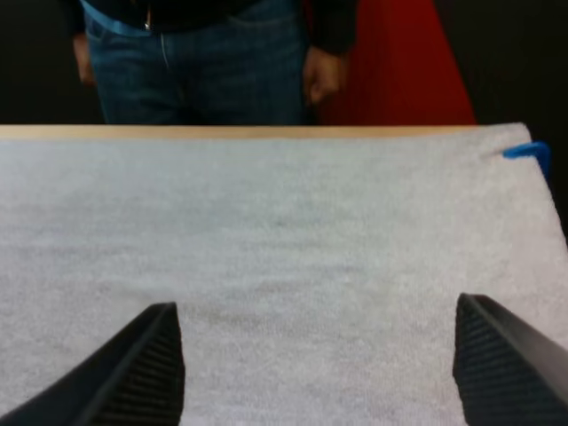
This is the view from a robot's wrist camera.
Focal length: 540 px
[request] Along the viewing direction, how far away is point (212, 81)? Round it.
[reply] Around 81 cm
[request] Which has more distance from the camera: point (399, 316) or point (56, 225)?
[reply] Point (56, 225)
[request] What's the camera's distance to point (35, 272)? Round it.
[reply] Around 57 cm
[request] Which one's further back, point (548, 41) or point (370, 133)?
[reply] Point (548, 41)
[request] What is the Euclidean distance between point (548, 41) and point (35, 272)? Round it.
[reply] Around 88 cm
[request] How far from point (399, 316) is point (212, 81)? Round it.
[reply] Around 49 cm
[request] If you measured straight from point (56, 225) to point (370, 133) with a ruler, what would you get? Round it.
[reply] Around 42 cm
